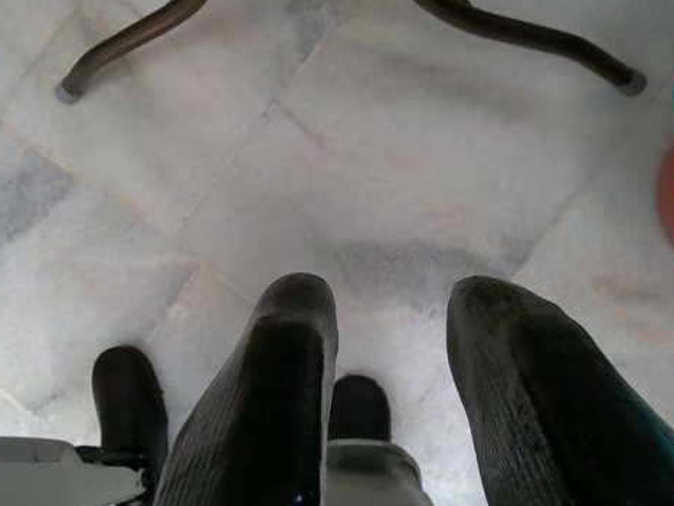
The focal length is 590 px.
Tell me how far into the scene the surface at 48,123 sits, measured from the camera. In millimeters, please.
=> 671 mm
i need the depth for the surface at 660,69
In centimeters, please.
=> 63.6 cm
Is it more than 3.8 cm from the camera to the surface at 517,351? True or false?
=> true
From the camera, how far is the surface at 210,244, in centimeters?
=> 64.8 cm
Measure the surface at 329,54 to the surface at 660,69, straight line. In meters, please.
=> 0.360 m
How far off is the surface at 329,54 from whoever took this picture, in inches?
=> 25.8 in
